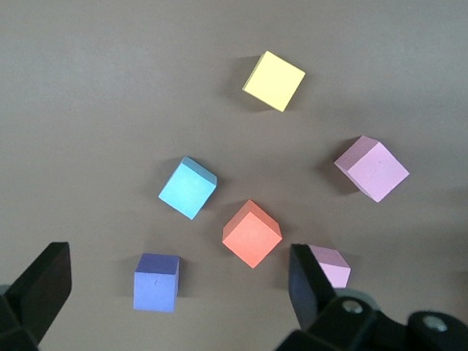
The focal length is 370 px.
Poking the purple cube near (156, 282) so it drifts away from the orange block near (252, 233): left or right side, as the camera sees it?
right
If a robot misplaced the orange block near (252, 233) onto the purple cube near (156, 282)'s location, which direction in the image fixes it, right or left?
right
